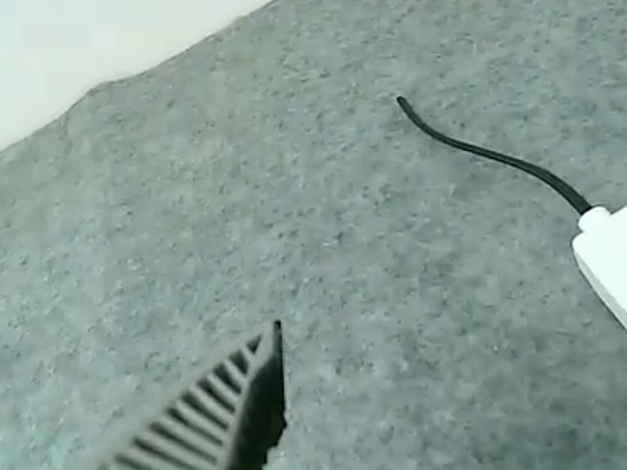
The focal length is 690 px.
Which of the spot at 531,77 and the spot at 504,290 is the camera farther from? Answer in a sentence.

In this photo, of the spot at 531,77 and the spot at 504,290, the more distant one is the spot at 531,77.

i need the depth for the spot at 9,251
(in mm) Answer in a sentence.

The depth of the spot at 9,251 is 409 millimetres.

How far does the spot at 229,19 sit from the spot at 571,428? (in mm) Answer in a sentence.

Between the spot at 571,428 and the spot at 229,19, the distance is 367 millimetres.

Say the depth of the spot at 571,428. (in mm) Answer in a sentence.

The image puts the spot at 571,428 at a depth of 223 millimetres.

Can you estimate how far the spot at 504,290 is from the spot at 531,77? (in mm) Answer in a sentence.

The distance from the spot at 531,77 to the spot at 504,290 is 120 millimetres.

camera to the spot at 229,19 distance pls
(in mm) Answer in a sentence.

From the look of it, the spot at 229,19 is 485 millimetres from the camera.

